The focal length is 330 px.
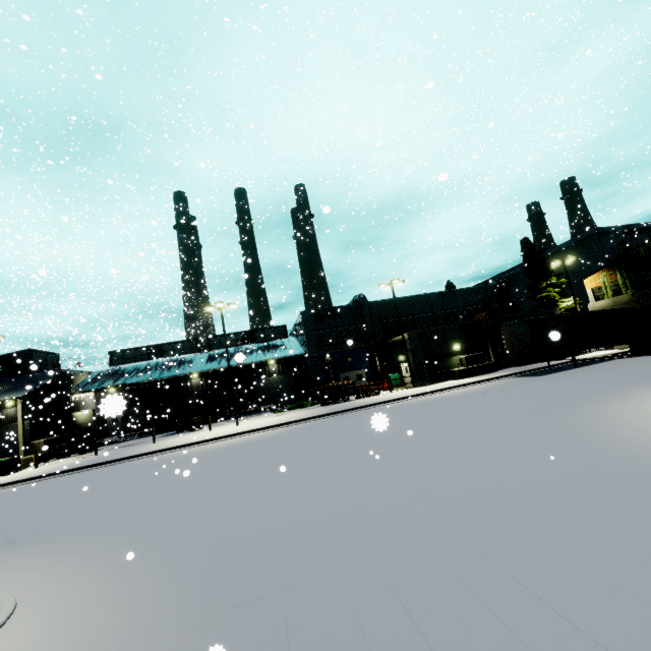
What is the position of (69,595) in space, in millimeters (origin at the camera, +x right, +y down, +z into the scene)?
(-4427, 4673, 5633)

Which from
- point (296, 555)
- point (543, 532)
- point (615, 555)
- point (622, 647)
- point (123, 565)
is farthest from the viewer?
point (123, 565)

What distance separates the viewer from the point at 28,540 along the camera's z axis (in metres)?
8.86

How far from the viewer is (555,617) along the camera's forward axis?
11.1 ft

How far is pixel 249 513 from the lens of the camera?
25.7ft

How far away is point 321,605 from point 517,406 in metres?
13.2

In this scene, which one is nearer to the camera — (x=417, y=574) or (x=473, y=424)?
(x=417, y=574)

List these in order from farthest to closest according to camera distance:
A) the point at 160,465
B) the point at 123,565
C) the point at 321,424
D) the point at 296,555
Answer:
the point at 321,424 → the point at 160,465 → the point at 123,565 → the point at 296,555

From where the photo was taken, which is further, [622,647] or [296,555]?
[296,555]

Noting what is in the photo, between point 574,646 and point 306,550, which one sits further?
point 306,550

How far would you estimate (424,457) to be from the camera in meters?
9.58

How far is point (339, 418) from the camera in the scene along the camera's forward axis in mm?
20906

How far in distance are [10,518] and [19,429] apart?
1919cm

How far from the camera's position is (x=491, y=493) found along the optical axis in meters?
6.44

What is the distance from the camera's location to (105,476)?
16203mm

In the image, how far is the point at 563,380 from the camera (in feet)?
62.2

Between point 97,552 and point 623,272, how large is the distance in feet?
136

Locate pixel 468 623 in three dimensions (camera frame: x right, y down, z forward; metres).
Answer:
(1.54, 3.22, 3.52)

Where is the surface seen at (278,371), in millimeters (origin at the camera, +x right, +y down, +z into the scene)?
(-6112, 5981, 42062)

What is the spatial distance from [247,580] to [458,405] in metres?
14.9

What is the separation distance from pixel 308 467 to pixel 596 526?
7787 mm

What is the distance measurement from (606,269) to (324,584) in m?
39.9

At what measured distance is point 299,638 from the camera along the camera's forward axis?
12.2 feet
